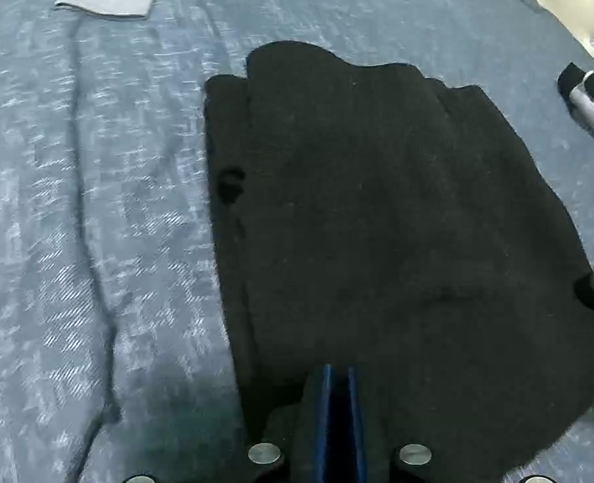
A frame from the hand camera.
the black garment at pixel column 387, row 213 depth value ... 6 inches.
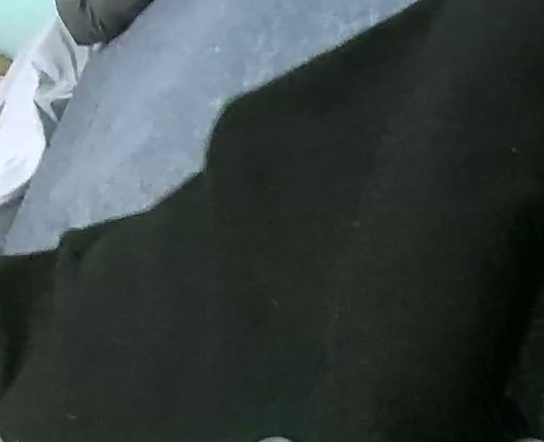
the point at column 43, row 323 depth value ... 13 inches.
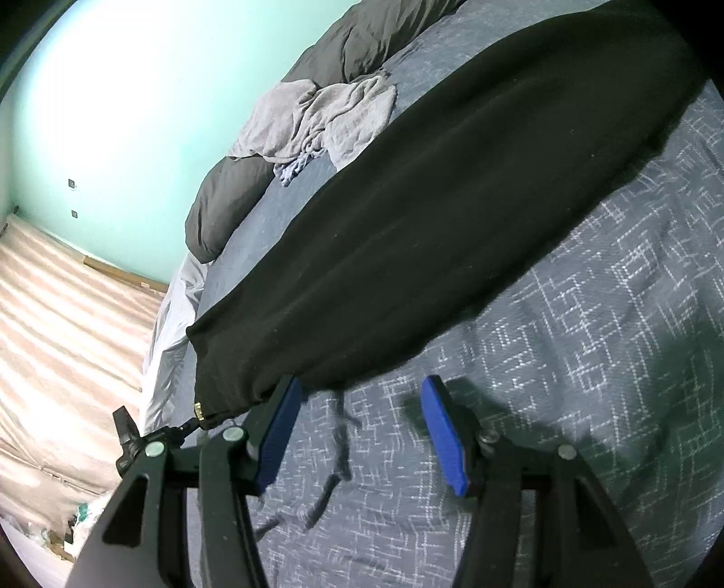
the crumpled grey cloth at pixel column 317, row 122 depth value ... 19 inches.
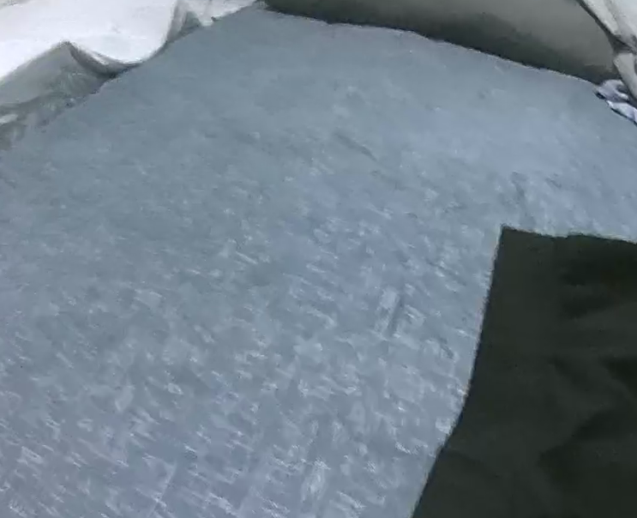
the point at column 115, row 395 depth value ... 13 inches.
